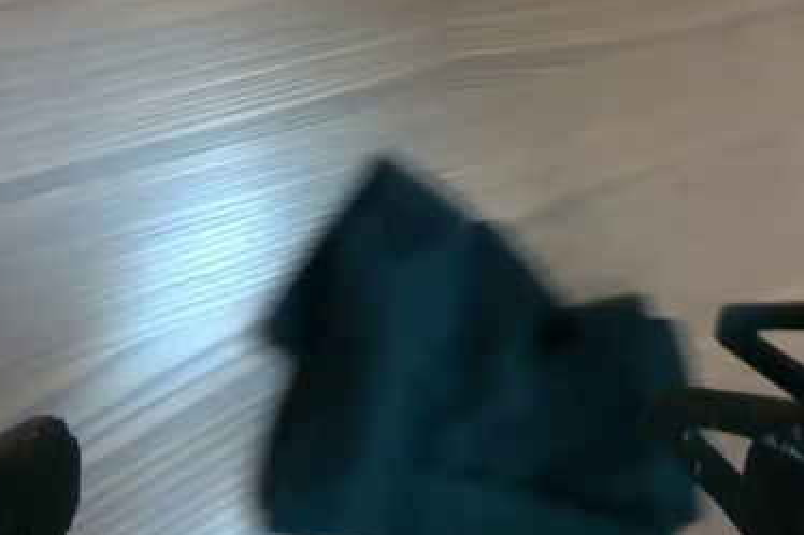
| lateral move to align with the black cloth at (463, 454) | Right by 2.6 centimetres. |
| the black cloth distance from viewpoint | 38.0 centimetres. |
